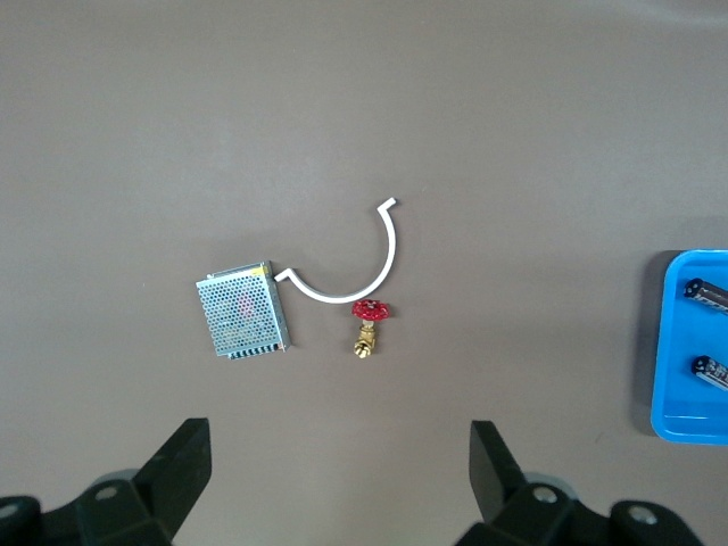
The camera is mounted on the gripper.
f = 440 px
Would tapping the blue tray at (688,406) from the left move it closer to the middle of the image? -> No
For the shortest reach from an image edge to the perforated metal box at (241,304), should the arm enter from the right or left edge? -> Left
